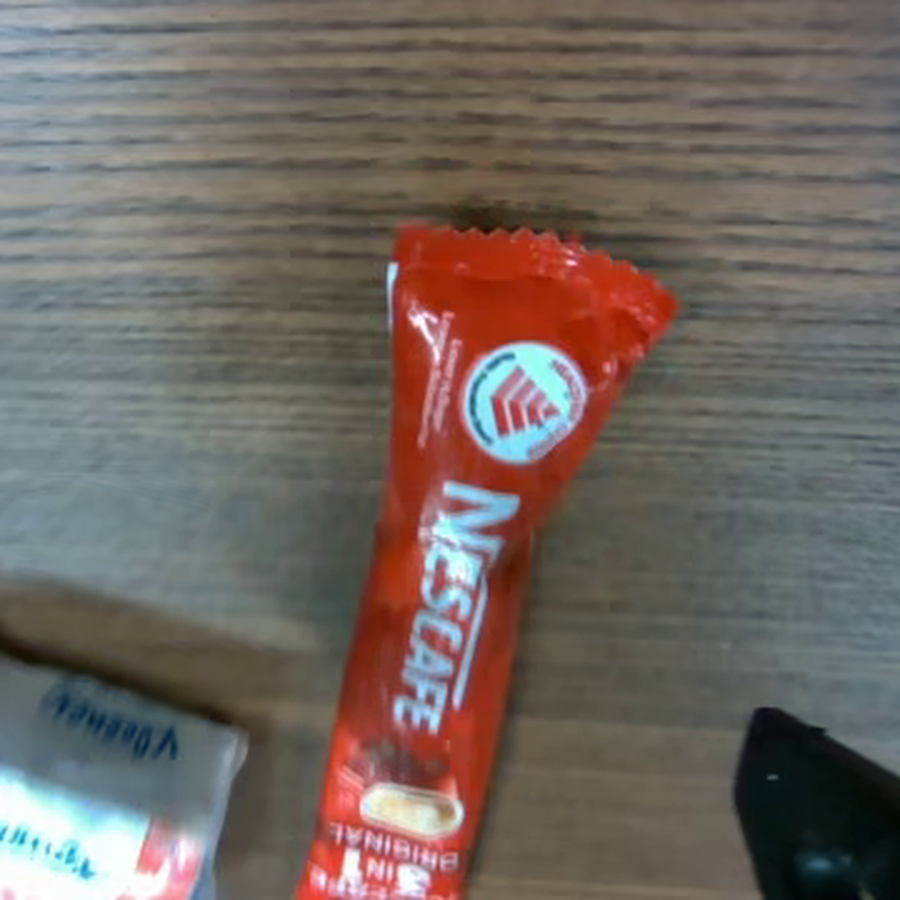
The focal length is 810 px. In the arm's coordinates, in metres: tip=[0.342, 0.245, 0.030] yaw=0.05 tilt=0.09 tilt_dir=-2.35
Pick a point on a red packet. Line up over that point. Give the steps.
Red packet: pixel (528, 321)
Spot straight below the gripper: (375, 596)
Offset right in the picture ≈ 0.017 m
Offset up in the picture ≈ 0.044 m
Picture right, in the arm's axes = (cos(yaw), sin(yaw)) = (cos(0.05), sin(0.05)) = (0.999, 0.050)
Picture up, in the arm's axes = (-sin(yaw), cos(yaw)) = (-0.050, 0.999)
Move = offset right × picture right + offset up × picture up = 0.017 × (0.999, 0.050) + 0.044 × (-0.050, 0.999) = (0.015, 0.045) m
Target = tip + move = (0.342, 0.245) + (0.015, 0.045) = (0.357, 0.290) m
Distance to move = √(0.015² + 0.045²) = 0.047 m
Already lined up (within 0.02 m)? 0.047 ≥ 0.02, so no
